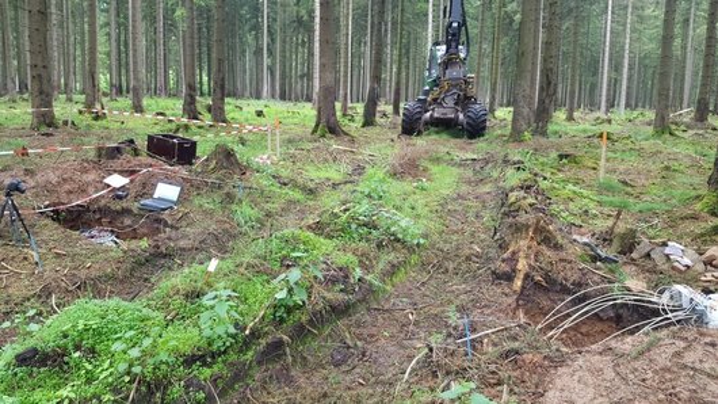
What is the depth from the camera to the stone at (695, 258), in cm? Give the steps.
Opposite edges: (693, 249), (693, 272)
Real size across the view ~ 24.6 cm
Size in the image = 272 - 249 = 23 px
Focal length ~ 560 px
Depth = focal length * real size / size in the image = 560 * 24.6 / 23 = 599.0 cm
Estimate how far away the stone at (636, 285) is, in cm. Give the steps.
Opposite edges: (623, 283), (647, 289)
Real size across the view ~ 23.4 cm
Size in the image = sqrt((647 - 623)**2 + (289 - 283)**2) = 25 px
Depth = focal length * real size / size in the image = 560 * 23.4 / 25 = 524.2 cm
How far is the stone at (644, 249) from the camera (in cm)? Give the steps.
Opposite edges: (649, 241), (634, 259)
Real size across the view ~ 26.6 cm
Size in the image = sqrt((649 - 634)**2 + (259 - 241)**2) = 23 px
Depth = focal length * real size / size in the image = 560 * 26.6 / 23 = 647.7 cm
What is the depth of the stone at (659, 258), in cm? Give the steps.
Opposite edges: (655, 246), (664, 268)
Real size across the view ~ 25.6 cm
Size in the image = sqrt((664 - 655)**2 + (268 - 246)**2) = 24 px
Depth = focal length * real size / size in the image = 560 * 25.6 / 24 = 597.3 cm
